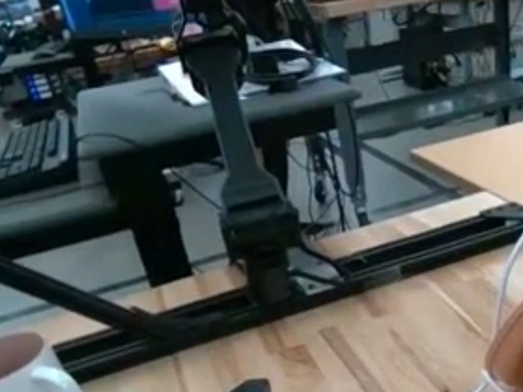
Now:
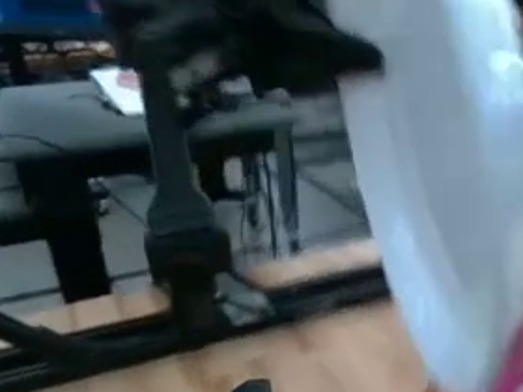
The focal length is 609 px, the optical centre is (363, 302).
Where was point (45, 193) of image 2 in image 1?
[126, 186]
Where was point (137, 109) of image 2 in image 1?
[202, 98]
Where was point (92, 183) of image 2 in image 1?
[167, 174]
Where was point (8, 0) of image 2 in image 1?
[78, 7]
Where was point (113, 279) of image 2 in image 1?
[193, 261]
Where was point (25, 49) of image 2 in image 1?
[96, 52]
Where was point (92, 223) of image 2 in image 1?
[170, 210]
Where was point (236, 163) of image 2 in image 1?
[300, 143]
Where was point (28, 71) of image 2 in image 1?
[101, 72]
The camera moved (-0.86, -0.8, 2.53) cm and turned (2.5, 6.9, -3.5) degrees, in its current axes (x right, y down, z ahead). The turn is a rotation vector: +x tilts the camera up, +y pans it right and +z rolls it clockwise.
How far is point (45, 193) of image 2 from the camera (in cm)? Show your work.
In image 1: (126, 186)
Lens distortion: small
Corrected for the turn = (126, 186) rotated by (-2.5, -6.9, 3.5) degrees = (47, 190)
Parallax in y = 190 − 193 = -3 px, too small to triangulate
Estimated depth ≈ 85.0 cm
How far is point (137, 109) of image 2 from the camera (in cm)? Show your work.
In image 1: (202, 98)
Lens distortion: small
Corrected for the turn = (202, 98) rotated by (-2.5, -6.9, 3.5) degrees = (136, 108)
Parallax in x = 136 − 137 = -1 px, too small to triangulate
Estimated depth ≈ 100.1 cm
